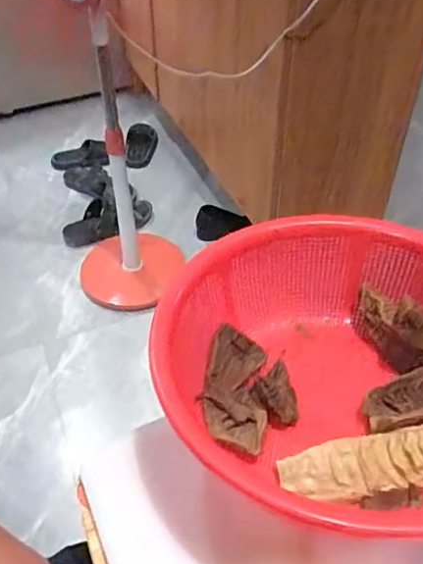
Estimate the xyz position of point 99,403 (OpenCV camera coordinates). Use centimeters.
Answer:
(-25.3, 27.5, 123.2)

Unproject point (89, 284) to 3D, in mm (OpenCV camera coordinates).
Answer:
(-354, 9, 1578)

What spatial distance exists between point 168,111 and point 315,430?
5.154 ft

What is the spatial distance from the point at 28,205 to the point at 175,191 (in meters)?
0.502

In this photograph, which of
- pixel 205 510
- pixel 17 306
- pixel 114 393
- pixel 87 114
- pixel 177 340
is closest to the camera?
pixel 205 510

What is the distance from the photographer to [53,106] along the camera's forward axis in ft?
6.847

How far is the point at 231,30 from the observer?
0.917 metres

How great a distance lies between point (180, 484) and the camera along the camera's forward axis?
50.3 centimetres

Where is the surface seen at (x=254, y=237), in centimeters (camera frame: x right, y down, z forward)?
(4.4, -4.5, 56.3)

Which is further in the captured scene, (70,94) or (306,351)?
(70,94)

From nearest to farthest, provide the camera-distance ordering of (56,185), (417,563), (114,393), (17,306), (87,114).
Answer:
(417,563)
(114,393)
(17,306)
(56,185)
(87,114)

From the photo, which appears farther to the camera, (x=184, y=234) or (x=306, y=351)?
(x=184, y=234)

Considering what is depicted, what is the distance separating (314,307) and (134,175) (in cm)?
138.5

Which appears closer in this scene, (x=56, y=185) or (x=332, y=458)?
(x=332, y=458)

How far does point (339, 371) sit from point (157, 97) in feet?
5.069

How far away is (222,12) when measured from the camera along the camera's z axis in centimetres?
86.8

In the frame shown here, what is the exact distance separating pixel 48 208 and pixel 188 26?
96.3cm

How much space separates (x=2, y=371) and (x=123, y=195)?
602 mm

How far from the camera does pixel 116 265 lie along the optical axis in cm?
155.9

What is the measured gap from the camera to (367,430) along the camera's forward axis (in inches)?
19.85

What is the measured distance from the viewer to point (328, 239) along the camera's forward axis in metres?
0.576

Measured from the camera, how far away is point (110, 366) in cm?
127.7

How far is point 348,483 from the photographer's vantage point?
459 mm
